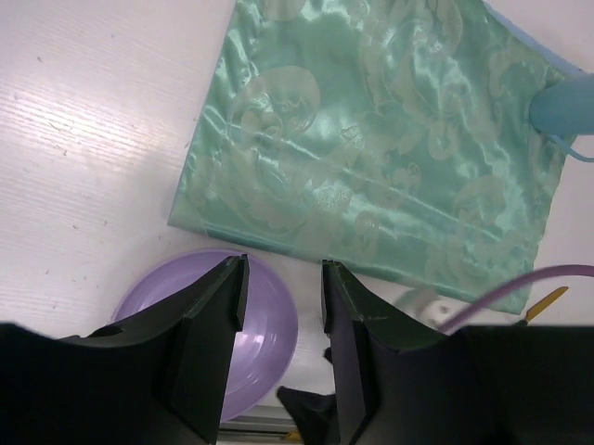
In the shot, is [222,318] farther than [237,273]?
No

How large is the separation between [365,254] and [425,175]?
133 millimetres

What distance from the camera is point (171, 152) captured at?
36.1 centimetres

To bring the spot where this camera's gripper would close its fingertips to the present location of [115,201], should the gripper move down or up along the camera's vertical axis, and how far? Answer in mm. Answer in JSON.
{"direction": "up", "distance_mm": 40}

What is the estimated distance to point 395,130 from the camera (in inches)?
17.72

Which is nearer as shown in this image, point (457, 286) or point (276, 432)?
point (276, 432)

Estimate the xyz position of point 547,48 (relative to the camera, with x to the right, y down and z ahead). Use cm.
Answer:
(36.3, -25.8, 52.4)

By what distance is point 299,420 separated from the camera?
1.067 feet

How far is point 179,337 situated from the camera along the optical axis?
77mm

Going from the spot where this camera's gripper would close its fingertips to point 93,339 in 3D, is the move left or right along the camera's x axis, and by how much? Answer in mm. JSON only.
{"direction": "left", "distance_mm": 33}

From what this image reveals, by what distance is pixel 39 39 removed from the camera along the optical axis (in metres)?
0.309

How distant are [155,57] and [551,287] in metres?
0.692

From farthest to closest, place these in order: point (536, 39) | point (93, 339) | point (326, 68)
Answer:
point (536, 39), point (326, 68), point (93, 339)

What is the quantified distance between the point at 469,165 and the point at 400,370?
51.6 centimetres

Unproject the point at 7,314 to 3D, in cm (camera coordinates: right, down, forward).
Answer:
(-26.6, 8.2, 33.2)

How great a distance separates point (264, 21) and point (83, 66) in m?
0.177

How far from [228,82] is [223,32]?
4.7 cm

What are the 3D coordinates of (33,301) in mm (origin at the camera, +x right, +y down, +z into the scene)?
(-247, 71, 338)

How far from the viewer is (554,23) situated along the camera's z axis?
0.524 m

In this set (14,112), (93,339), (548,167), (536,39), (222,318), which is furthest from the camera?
(548,167)

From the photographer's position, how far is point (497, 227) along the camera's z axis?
54.2cm

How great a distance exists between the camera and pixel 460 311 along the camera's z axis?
52.9 centimetres

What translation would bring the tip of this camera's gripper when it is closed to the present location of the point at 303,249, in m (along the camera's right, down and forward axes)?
(0.014, 0.011, 0.276)

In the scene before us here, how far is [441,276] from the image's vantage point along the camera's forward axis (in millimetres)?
510

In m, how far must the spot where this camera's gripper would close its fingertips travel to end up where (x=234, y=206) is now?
0.248

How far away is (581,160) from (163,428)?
0.738 metres

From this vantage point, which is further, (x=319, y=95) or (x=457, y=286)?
(x=457, y=286)
